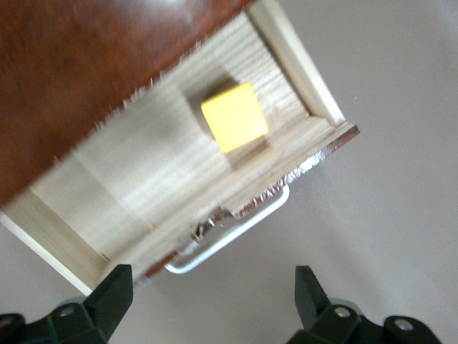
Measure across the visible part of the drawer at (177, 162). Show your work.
True size ≈ 31.2 cm
Edge pixels: (46, 260), (312, 62)
Apparent size = √((312 - 46)² + (260 - 62)²) = 332 px
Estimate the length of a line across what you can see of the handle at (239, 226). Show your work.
True size ≈ 16.5 cm
Edge pixels: (172, 271), (289, 193)
Apparent size = √((289 - 172)² + (271 - 193)²) = 141 px
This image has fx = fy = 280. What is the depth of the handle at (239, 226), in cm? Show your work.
Depth = focal length × true size / apparent size = 280 × 16.5 / 141 = 32.8 cm
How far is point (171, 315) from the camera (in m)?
0.502
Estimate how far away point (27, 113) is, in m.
0.204
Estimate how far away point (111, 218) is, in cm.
32.0
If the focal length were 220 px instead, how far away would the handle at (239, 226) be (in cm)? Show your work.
Depth = focal length × true size / apparent size = 220 × 16.5 / 141 = 25.7 cm
